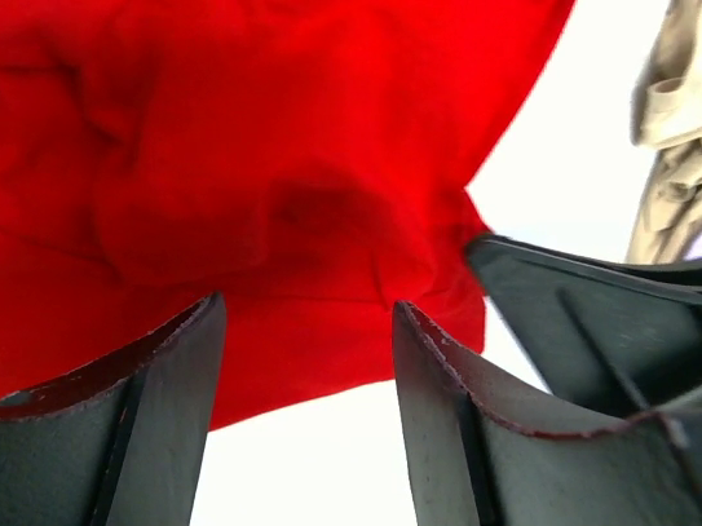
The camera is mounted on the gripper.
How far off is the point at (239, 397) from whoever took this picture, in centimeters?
Its depth is about 20.0cm.
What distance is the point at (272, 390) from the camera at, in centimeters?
I'd estimate 21.1cm.
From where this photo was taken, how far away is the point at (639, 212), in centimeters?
Depth: 46.3cm.
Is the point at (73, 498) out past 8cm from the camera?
no
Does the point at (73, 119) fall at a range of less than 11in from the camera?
yes
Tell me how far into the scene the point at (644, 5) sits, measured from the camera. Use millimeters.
The depth is 343mm.
